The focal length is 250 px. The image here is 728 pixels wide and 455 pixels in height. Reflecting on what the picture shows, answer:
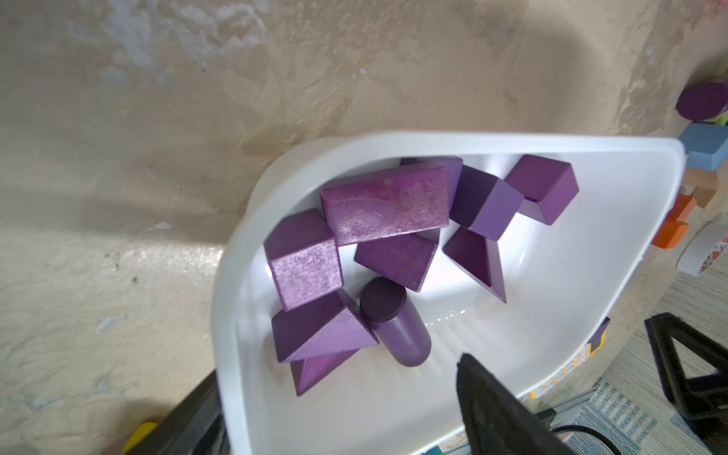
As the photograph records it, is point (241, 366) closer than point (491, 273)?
Yes

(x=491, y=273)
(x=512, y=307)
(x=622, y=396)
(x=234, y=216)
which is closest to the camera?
(x=234, y=216)

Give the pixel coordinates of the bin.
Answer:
(473,141)

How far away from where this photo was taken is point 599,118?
0.634 feet

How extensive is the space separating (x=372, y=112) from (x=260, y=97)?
0.168ft

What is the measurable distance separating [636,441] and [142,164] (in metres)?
0.98

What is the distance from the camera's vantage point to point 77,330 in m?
0.11

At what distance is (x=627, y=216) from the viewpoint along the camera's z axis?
0.542 feet

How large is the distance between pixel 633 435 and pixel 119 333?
3.150ft

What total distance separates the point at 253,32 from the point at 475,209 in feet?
0.41

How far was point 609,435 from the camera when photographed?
0.60 metres

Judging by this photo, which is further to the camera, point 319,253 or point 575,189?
point 575,189

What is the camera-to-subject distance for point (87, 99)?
0.09 m

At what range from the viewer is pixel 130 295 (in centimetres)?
11.4

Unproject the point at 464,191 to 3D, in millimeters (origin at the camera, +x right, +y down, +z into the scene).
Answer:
(63, -16, 142)

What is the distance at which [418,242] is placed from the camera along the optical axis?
0.444 feet

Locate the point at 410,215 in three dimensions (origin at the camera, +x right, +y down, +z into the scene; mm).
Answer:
(26, -2, 114)

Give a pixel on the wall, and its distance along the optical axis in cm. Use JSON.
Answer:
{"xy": [338, 366], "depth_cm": 15.6}

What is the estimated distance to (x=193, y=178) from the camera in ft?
0.35
